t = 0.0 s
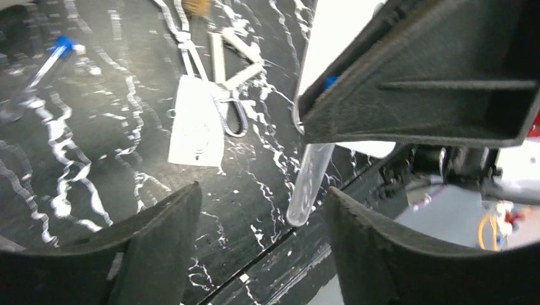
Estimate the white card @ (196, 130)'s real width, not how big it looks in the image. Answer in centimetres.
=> 5.4 cm.
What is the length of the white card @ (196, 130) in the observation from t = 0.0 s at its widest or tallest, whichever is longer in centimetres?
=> 9.4 cm.
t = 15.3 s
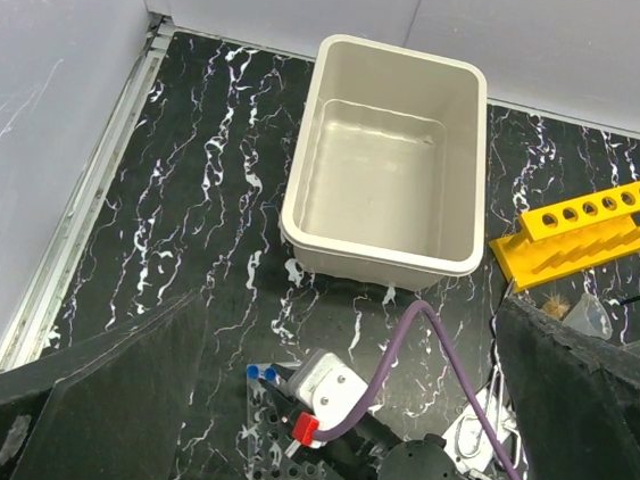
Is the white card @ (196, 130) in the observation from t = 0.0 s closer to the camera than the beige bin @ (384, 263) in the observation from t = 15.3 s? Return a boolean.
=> True
